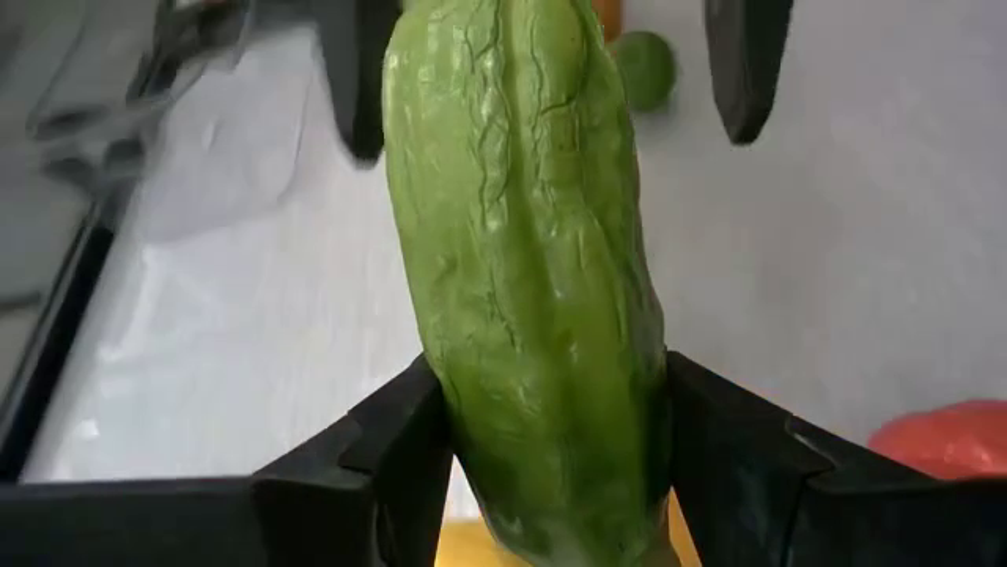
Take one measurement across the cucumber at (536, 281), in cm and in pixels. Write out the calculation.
Actual span ≈ 4.2 cm
Edges: (412, 302), (645, 264)
Apparent span = sqrt((645 - 412)^2 + (302 - 264)^2) = 236 px
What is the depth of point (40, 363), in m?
0.339
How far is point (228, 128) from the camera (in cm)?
44.5
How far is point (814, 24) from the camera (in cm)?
34.2
